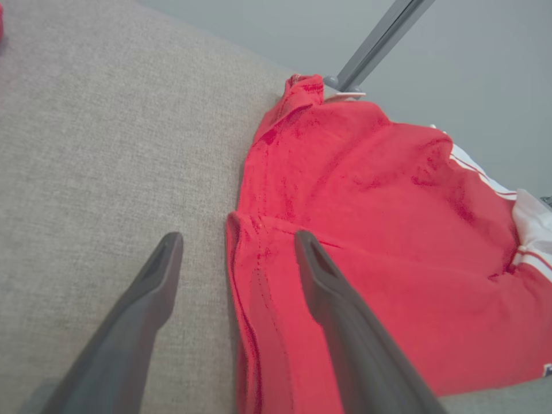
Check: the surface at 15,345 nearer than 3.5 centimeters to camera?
No.
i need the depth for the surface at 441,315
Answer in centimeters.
18.0 centimeters.
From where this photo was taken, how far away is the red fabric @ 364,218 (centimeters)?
20.1 centimeters.
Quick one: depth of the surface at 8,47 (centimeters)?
13.1 centimeters.
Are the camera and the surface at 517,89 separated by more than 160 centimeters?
No.
